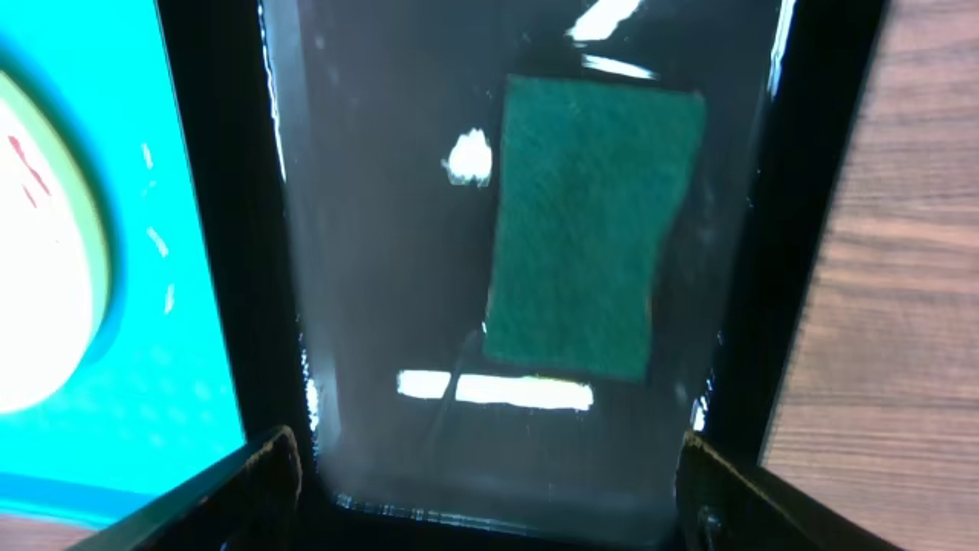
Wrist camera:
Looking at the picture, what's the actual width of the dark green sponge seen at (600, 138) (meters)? 0.060 meters
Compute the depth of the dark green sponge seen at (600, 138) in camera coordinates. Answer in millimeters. 169 millimeters
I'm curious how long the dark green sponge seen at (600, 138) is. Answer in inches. 4.3 inches
